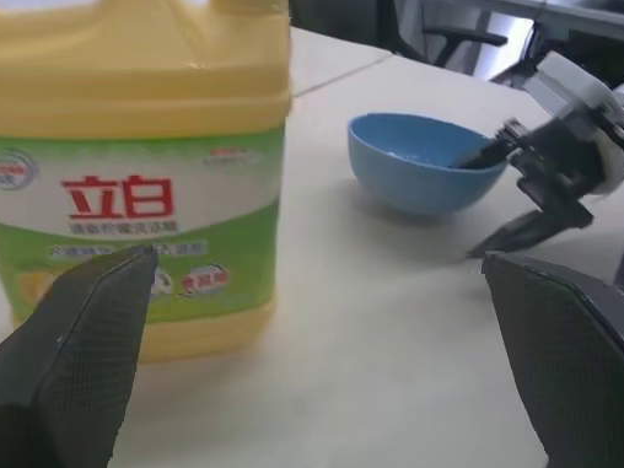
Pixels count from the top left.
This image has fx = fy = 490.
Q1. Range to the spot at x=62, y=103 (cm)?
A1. 16.8 cm or so.

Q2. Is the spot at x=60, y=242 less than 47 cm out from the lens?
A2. Yes.

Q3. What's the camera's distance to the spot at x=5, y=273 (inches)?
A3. I'd estimate 8.4 in.

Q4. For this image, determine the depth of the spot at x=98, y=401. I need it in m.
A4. 0.068 m.

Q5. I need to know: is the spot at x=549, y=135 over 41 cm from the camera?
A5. No.

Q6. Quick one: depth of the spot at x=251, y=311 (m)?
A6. I'd estimate 0.243 m.

